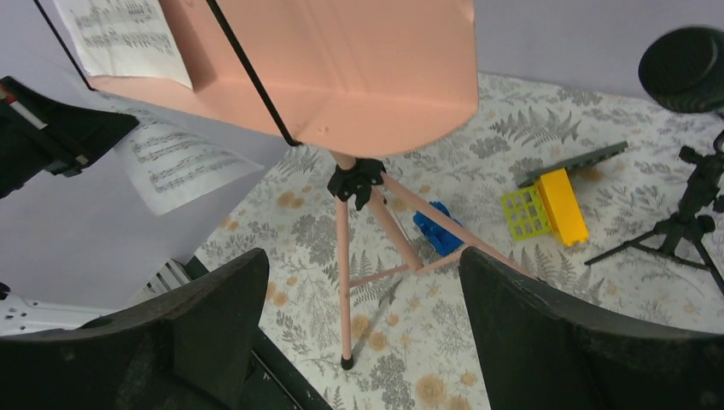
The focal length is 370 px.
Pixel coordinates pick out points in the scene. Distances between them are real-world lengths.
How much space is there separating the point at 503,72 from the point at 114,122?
0.710 metres

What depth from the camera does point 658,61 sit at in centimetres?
20.2

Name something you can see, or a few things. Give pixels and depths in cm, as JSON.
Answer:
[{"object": "small black tripod", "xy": [682, 227], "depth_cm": 41.0}]

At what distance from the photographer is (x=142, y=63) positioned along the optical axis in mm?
281

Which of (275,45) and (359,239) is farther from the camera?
(359,239)

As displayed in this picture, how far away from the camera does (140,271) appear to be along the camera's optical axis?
2.732 feet

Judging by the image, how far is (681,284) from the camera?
456 millimetres

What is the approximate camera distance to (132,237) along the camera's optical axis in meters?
0.792

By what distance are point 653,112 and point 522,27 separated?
0.263 metres

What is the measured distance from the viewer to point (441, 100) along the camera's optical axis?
13.7 cm

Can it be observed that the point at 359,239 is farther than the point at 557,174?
Yes

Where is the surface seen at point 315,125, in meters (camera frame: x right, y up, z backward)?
(-0.021, 0.036, -0.158)

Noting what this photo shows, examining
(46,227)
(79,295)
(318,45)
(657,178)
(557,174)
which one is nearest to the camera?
(318,45)

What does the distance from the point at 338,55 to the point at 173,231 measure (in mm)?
832

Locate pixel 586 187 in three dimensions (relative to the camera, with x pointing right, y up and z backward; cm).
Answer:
(34.6, 3.4, -57.5)

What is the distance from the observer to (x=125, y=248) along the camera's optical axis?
791 millimetres

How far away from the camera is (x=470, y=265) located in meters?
0.135

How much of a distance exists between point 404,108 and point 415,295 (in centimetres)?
47.9
